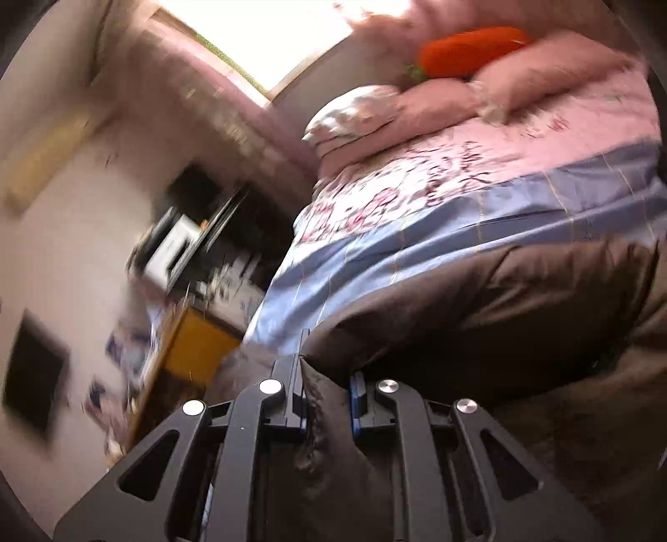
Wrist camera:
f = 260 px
Find the depth of the spot @ column 479, row 299. In m, please.
approximately 0.090 metres
distance the spot @ column 479, row 299 and point column 491, row 311
In m, please.
approximately 0.007 metres
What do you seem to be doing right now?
I seem to be gripping and handling a dark brown piece of padded fabric beside a bed.
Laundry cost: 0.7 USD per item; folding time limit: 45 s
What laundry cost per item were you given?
The laundry cost I was given is 0.7 USD per item.
how far is point column 180, row 187 from the pink floral cover @ column 417, row 183 in real life
In m, please.
approximately 1.668 metres
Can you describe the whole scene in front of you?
I'm looking at a bedroom from a tilted angle, with a bed covered in pink floral and blue bedding and several pillows near a bright window. To the left are a cluttered desk and a pale wall with a dark rectangular object on it. In the foreground, my two dark gripper fingers are at a large piece of dark brown padded fabric.
Is the gap between the camera and point column 180, row 187 smaller than 0.81 metres? (yes/no)
no
